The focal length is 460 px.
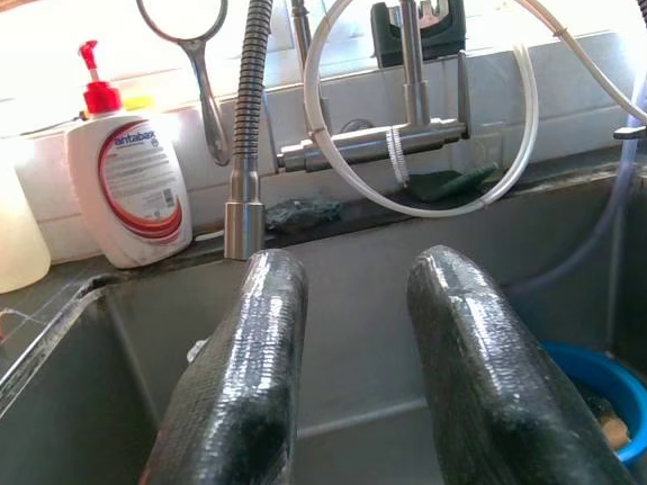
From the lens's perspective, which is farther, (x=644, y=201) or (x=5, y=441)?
(x=644, y=201)

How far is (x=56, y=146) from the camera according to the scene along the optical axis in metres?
0.436

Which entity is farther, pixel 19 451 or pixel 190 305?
pixel 190 305

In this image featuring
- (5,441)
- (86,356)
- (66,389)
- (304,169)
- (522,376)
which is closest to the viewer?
(522,376)

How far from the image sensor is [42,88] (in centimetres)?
49.0

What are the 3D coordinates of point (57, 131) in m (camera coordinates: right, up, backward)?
(-0.264, 0.111, -0.443)

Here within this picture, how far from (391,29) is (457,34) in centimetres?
7.7

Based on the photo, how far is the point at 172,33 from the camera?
422 millimetres

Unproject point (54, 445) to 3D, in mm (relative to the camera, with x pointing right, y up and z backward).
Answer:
(-173, -131, -284)

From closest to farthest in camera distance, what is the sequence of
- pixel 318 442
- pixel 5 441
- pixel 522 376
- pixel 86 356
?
pixel 522 376 < pixel 5 441 < pixel 86 356 < pixel 318 442

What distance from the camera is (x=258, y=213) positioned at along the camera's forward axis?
0.863 feet

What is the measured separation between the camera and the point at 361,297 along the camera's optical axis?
1.481ft

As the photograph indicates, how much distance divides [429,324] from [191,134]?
0.416 meters

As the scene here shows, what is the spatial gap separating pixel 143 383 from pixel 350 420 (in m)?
0.224

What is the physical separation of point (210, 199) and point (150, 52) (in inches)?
7.16

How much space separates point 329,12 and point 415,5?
8.1cm

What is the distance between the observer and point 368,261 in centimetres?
44.0

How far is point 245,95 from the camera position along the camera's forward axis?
258 millimetres

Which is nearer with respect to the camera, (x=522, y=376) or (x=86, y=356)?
(x=522, y=376)

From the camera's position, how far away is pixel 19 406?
0.262m

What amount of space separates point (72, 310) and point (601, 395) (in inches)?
19.60

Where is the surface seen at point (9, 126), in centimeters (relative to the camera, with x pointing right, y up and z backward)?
(-34.4, 12.7, -48.7)

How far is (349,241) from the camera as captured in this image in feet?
1.410
